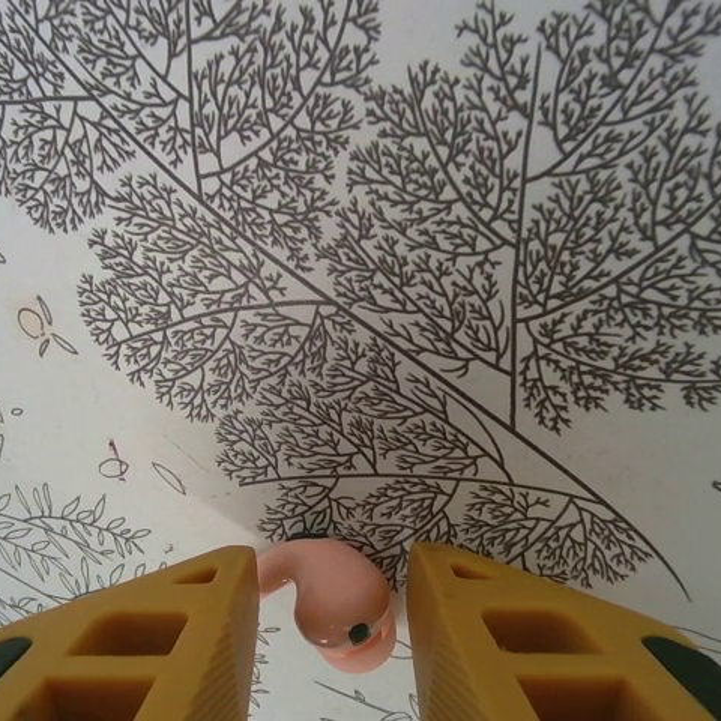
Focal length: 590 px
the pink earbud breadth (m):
0.015
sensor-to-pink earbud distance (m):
0.087
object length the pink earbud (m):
0.025
